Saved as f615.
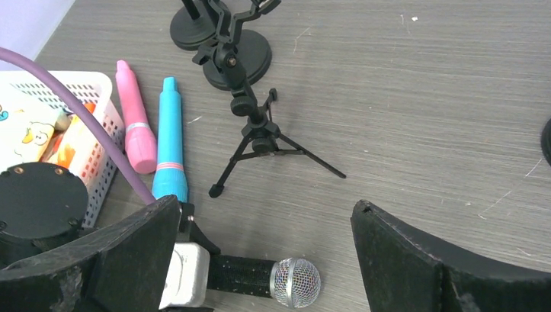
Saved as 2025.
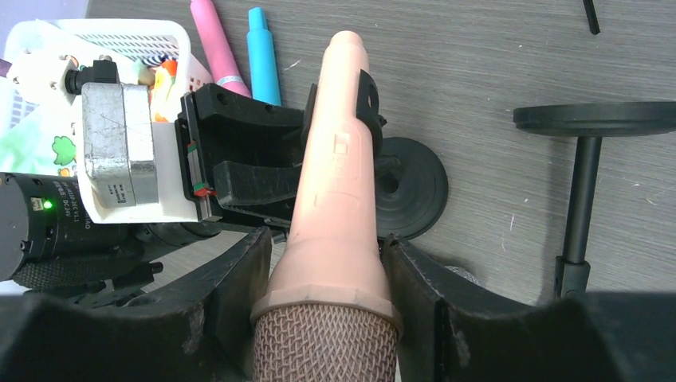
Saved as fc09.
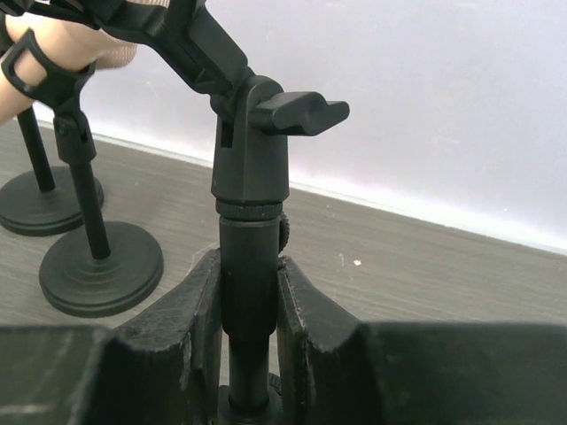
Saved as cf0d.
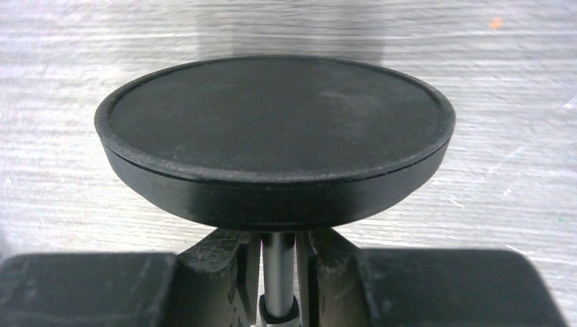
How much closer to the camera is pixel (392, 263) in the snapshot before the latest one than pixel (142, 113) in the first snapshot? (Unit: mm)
73

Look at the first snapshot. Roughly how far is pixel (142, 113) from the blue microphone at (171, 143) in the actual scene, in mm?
90

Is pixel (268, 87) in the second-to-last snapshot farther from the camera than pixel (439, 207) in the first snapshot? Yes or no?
no

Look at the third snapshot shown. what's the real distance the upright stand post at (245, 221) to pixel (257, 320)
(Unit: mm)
33

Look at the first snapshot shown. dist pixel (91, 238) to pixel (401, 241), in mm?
91

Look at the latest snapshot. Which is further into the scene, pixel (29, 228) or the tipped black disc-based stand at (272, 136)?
pixel (29, 228)

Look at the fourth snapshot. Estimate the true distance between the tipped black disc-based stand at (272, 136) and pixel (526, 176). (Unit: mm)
149

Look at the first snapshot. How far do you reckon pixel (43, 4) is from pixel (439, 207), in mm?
907

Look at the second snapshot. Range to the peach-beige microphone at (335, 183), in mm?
134

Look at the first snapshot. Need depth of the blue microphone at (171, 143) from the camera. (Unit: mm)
451

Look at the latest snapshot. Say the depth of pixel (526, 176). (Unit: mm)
156

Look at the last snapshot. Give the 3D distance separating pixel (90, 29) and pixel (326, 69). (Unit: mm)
133

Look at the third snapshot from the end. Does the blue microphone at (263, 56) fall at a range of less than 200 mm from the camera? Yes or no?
no

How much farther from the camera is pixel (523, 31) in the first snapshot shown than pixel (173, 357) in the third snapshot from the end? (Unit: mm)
372

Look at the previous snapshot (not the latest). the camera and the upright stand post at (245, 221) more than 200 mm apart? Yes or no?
no

